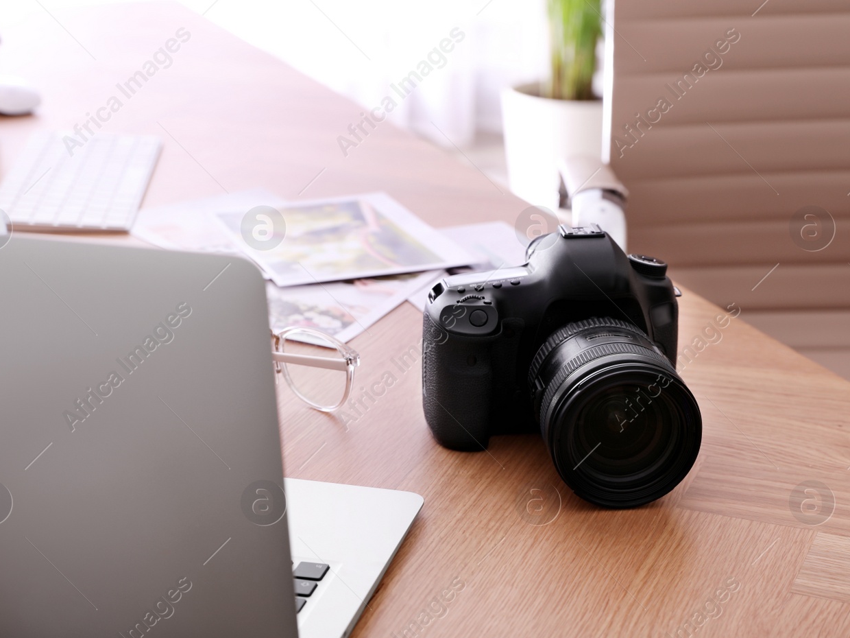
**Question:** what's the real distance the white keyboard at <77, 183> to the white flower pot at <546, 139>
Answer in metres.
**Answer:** 0.98

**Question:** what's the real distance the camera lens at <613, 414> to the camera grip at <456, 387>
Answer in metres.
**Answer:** 0.10

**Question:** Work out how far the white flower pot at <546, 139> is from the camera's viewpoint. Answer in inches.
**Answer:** 81

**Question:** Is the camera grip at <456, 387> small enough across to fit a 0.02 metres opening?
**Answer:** No.

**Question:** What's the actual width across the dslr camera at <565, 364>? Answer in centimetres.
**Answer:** 15

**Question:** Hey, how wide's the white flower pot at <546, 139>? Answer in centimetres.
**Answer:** 15

